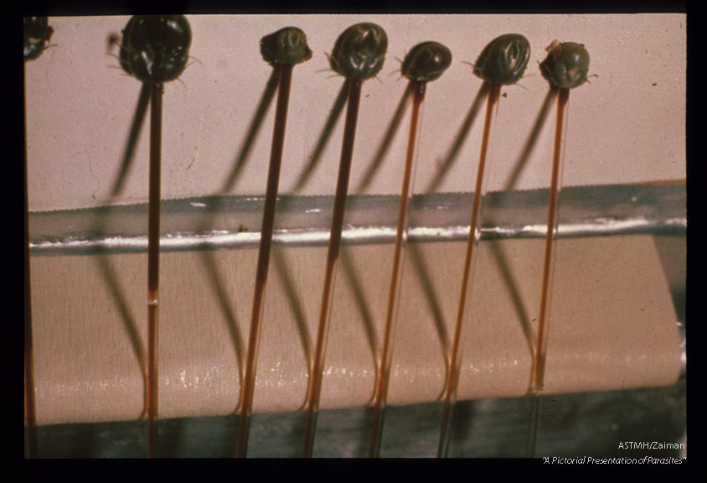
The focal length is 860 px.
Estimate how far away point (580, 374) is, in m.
0.11
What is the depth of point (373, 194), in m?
0.11
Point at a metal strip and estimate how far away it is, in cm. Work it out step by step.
Location: (361, 220)
Endpoints: (34, 230), (683, 210)
Span in pixels = √((683 − 34)² + (230 − 210)²) = 649 px
Physical span ≈ 8.3 cm
Distance from the camera = focal length × physical span ÷ span in pixels = 860 × 8.3 ÷ 649 = 11.0 cm
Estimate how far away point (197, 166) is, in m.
0.10
